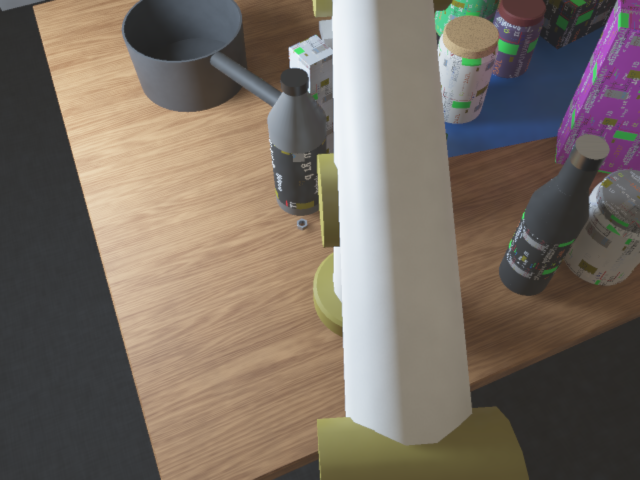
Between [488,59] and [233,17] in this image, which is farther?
[233,17]

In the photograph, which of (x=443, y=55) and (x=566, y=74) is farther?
(x=566, y=74)

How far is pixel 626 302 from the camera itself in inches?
28.51

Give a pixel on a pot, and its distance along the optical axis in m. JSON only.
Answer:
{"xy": [189, 40], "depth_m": 0.984}

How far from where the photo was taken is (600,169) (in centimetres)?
82.7

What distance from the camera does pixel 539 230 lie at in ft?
2.065

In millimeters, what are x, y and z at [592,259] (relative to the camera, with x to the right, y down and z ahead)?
(313, 22, 701)

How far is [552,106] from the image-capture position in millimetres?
901

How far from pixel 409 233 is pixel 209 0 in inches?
28.94

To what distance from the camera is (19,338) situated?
1.583m

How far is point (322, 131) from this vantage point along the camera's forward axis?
0.688m

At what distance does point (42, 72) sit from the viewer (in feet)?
6.997

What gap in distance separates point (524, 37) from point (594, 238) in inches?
13.36

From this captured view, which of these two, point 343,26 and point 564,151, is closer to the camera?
point 343,26

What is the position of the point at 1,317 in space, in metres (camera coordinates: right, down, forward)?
(-0.843, 0.205, 1.616)

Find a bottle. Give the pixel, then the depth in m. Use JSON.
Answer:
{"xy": [296, 144], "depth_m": 0.682}

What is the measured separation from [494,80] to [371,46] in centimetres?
63.1

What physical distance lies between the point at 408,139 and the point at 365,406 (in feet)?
0.477

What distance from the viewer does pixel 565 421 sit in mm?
1452
